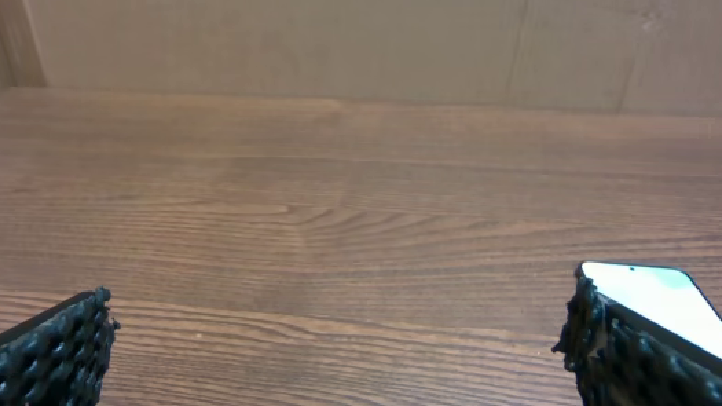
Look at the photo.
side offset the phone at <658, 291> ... Right: 0.231 meters
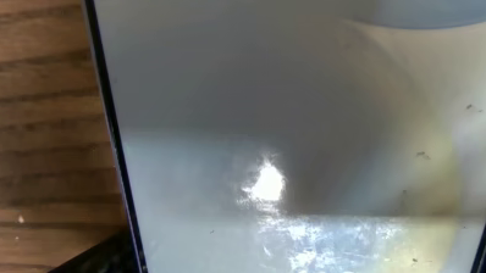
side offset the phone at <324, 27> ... Right: 0.005 meters
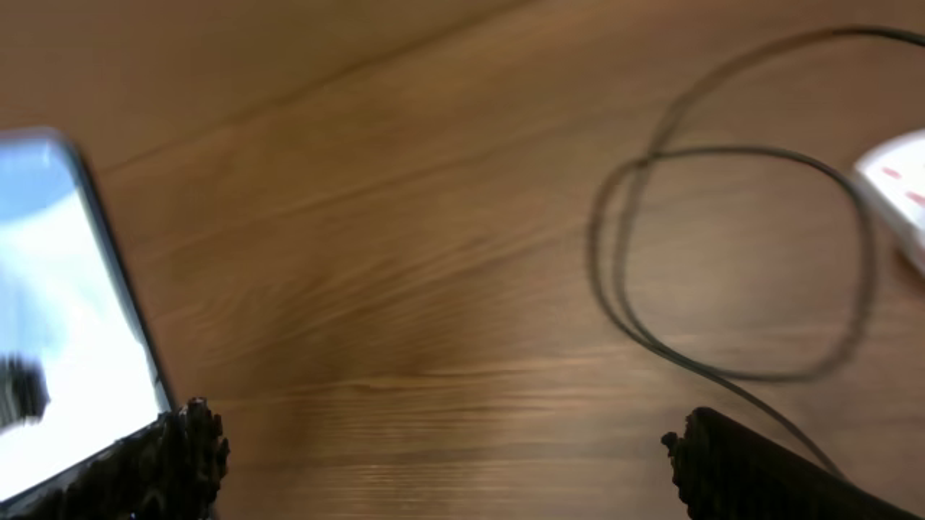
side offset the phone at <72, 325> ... Left: 0.110 meters
